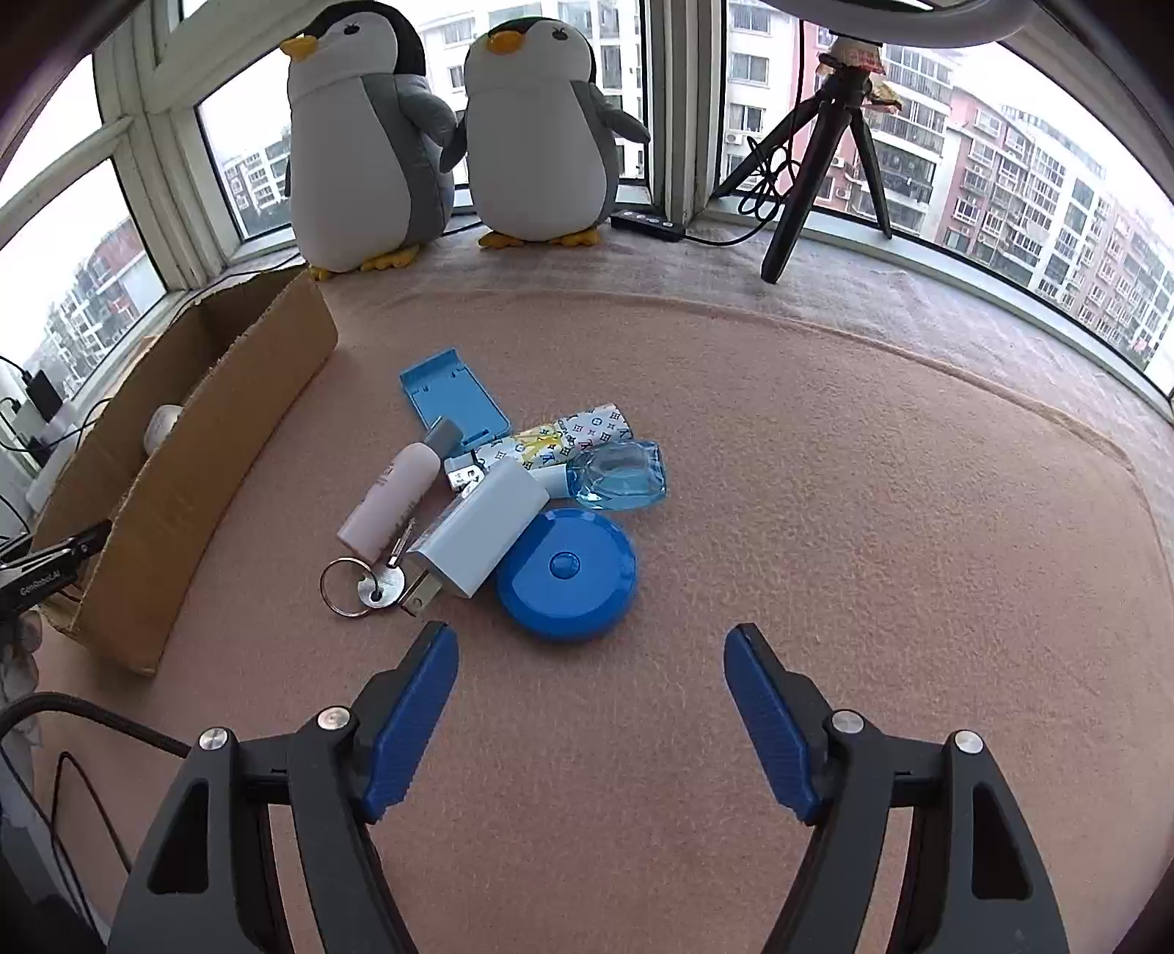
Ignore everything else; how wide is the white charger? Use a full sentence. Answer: The breadth of the white charger is about 0.025m.
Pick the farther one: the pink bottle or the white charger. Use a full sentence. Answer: In this photo, of the pink bottle and the white charger, the more distant one is the pink bottle.
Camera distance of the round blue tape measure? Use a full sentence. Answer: The round blue tape measure is at a depth of 0.152m.
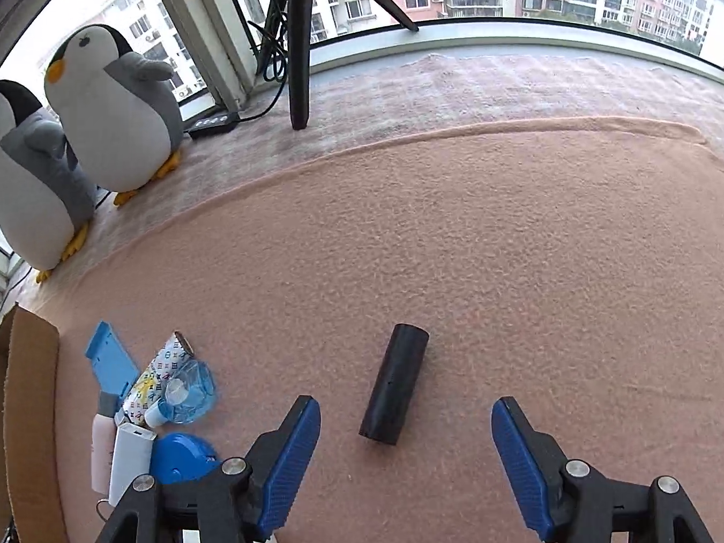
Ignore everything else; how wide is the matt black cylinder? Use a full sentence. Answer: The breadth of the matt black cylinder is about 0.016m.
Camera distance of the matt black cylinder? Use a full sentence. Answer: The matt black cylinder is at a depth of 0.128m.
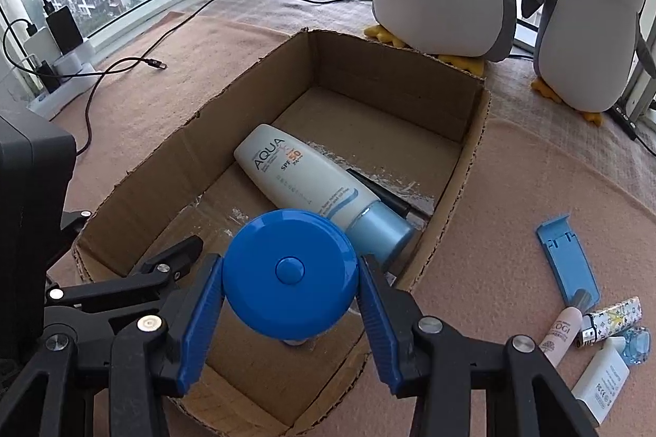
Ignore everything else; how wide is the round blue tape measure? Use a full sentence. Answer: The breadth of the round blue tape measure is about 0.046m.
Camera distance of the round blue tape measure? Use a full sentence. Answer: The round blue tape measure is at a depth of 0.105m.
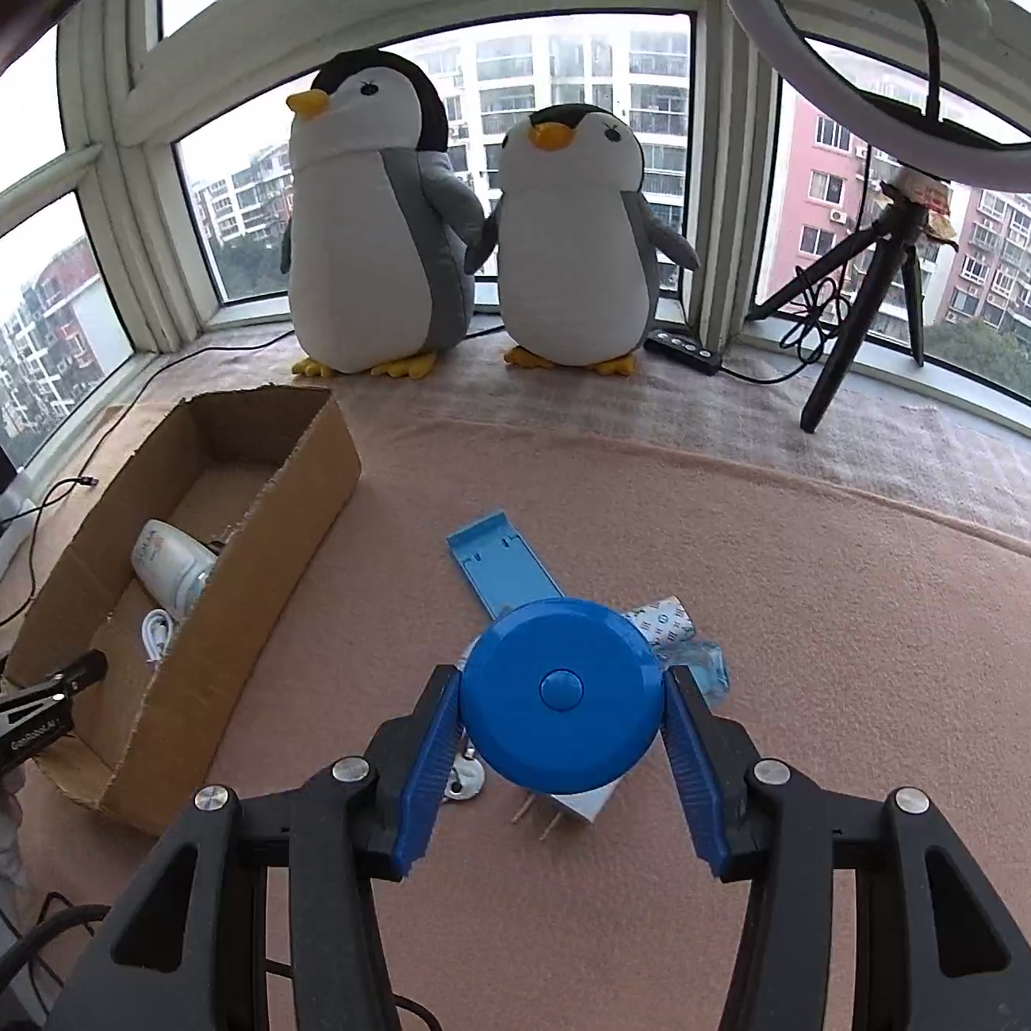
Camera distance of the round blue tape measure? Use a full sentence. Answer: The round blue tape measure is at a depth of 0.106m.
